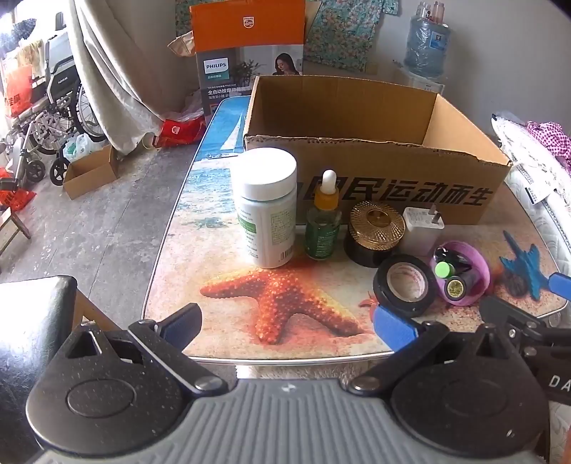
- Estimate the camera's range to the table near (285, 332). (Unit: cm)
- 22.4 centimetres
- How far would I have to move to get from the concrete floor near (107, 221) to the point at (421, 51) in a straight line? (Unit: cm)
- 188.1 centimetres
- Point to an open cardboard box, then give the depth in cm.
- (374, 142), 21.3 centimetres
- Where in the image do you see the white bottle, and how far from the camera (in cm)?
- (266, 210), 20.1 centimetres
